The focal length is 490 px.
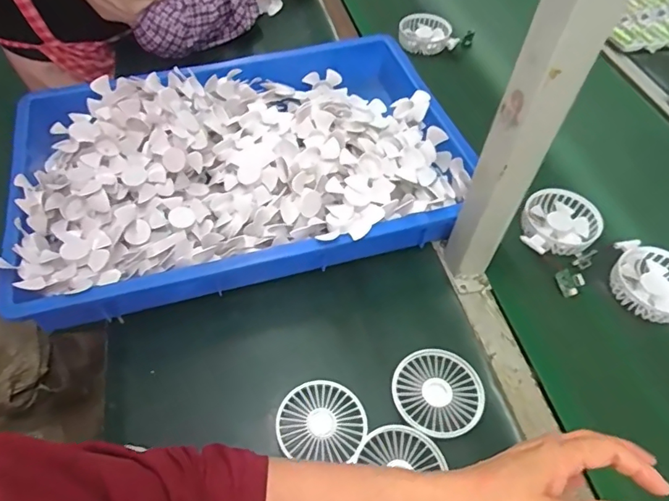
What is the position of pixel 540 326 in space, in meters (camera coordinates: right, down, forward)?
(0.258, 0.096, 0.629)

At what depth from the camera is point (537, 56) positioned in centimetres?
38.5

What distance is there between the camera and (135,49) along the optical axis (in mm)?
891

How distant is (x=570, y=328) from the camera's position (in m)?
0.618

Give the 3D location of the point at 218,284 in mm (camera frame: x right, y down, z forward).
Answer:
(-134, 40, 553)

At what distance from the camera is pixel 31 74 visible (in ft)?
3.010

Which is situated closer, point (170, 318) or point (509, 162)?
point (509, 162)

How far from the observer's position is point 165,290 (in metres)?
0.516

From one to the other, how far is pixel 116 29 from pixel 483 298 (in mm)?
804

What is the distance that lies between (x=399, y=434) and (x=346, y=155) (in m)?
0.303

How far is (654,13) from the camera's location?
967 mm

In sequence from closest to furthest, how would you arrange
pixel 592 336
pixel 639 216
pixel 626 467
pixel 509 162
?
pixel 626 467 → pixel 509 162 → pixel 592 336 → pixel 639 216

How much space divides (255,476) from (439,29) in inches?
31.95

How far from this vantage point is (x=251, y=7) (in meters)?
0.892

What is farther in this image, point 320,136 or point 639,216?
point 639,216

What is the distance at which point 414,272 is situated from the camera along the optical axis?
605 mm

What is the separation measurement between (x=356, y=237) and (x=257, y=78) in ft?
1.134

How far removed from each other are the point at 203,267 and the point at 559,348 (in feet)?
1.458

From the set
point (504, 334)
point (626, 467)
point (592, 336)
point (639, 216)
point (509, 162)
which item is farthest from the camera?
point (639, 216)

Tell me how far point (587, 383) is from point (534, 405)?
142 millimetres

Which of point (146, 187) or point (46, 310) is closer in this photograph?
point (46, 310)

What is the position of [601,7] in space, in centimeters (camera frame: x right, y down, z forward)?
(18.2, -16.7, 34.5)

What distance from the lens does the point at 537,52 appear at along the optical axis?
0.382 meters
